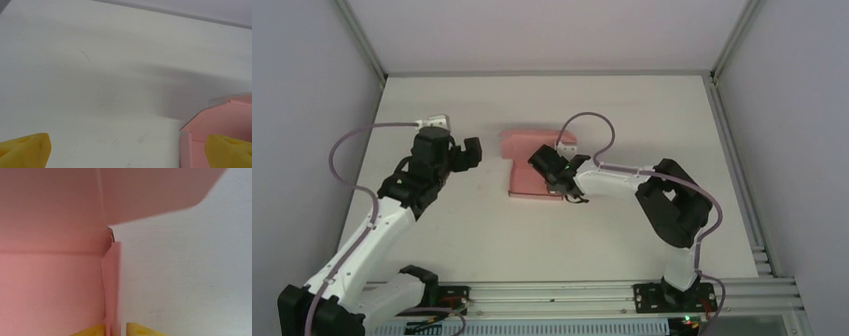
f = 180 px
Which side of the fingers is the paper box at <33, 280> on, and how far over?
5 cm left

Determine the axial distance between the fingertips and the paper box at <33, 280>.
3 cm

